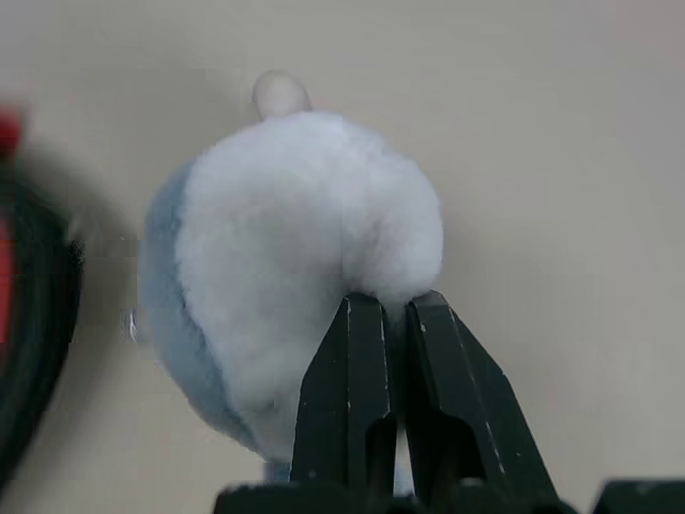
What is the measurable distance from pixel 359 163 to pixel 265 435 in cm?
6.1

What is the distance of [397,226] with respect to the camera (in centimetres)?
8.7

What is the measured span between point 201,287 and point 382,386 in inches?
1.77

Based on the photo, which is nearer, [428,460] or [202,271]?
[428,460]

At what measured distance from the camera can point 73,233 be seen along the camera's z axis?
15.9cm

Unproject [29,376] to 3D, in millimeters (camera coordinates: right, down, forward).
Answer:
(-107, 42, 145)

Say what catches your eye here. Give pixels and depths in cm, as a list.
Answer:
- fluffy charm (290, 258): 8.9 cm

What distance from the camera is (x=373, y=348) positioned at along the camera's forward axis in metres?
0.070

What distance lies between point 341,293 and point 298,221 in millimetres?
18

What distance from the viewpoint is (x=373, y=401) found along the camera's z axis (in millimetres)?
62

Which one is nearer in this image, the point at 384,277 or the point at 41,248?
the point at 384,277

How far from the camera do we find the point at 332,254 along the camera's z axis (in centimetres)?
8.9

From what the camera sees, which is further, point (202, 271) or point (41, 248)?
point (41, 248)

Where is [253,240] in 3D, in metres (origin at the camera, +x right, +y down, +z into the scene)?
(-0.017, -0.003, 0.089)

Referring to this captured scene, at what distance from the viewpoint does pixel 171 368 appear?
9.5cm

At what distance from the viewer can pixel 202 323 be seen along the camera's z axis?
88mm

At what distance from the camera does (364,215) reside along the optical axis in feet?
0.288

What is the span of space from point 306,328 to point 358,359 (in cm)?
2.3
